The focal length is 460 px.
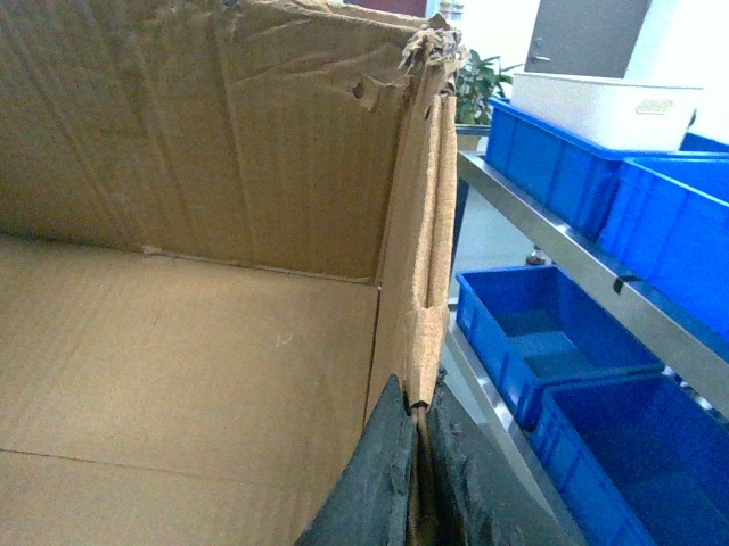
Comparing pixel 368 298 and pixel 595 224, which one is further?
pixel 595 224

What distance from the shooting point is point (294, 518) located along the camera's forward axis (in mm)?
234

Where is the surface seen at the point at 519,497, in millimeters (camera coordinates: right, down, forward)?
(21, 31, 65)

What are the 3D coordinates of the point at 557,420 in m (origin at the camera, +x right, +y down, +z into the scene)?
(0.405, 0.302, 0.992)

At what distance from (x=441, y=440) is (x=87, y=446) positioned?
0.252 m

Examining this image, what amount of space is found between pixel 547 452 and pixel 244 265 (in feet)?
3.165

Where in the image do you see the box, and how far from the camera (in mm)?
(172, 342), 298 mm

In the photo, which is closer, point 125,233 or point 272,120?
point 272,120

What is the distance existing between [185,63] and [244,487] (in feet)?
0.713

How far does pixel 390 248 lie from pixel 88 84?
0.176 meters

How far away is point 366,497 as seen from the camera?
2.57 inches

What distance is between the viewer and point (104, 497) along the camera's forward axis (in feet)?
0.770

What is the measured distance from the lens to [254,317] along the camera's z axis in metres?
0.314

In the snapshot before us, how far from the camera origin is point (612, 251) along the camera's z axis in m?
0.796

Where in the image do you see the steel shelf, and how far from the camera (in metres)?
(547,226), 0.890 metres

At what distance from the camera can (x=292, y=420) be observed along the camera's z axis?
0.270 metres

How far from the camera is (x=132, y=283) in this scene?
1.064 feet

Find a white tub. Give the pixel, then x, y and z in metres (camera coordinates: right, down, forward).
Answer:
(605, 109), at (0.480, -0.354, 0.931)

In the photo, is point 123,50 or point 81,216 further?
point 81,216

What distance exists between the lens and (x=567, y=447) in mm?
968
